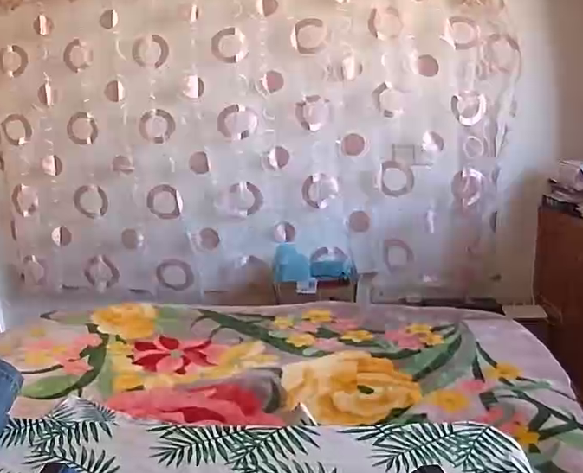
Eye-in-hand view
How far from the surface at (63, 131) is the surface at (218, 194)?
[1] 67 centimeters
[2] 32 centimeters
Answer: 1
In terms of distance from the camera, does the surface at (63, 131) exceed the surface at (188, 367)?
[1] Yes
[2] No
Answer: 1
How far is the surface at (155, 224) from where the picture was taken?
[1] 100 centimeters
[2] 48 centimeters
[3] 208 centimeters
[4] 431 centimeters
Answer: 3
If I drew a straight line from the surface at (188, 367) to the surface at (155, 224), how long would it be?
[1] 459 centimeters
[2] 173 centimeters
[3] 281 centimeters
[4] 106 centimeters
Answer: 4
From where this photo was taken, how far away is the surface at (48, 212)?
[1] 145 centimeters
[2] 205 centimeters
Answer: 2
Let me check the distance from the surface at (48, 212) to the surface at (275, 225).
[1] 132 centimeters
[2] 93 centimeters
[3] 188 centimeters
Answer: 2
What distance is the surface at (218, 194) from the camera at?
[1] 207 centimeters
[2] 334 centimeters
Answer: 1
